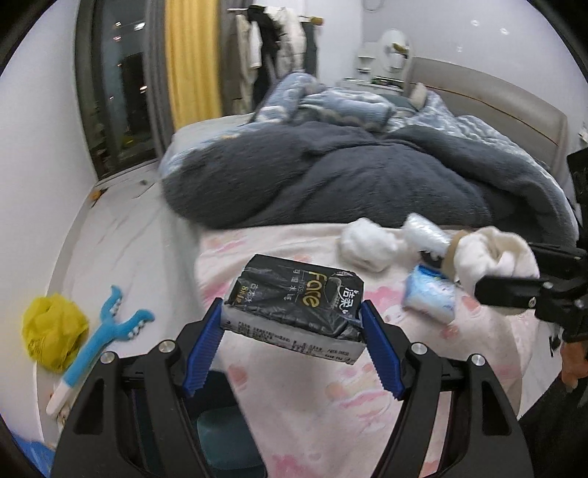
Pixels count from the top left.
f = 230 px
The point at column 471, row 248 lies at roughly 113 millimeters from the camera.
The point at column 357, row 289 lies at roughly 117 millimeters from the camera.
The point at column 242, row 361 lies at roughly 185 millimeters from the camera.
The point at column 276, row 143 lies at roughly 269 millimeters from the camera.
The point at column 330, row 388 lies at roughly 149 millimeters from the camera.
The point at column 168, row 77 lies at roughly 1170 millimeters from the camera.
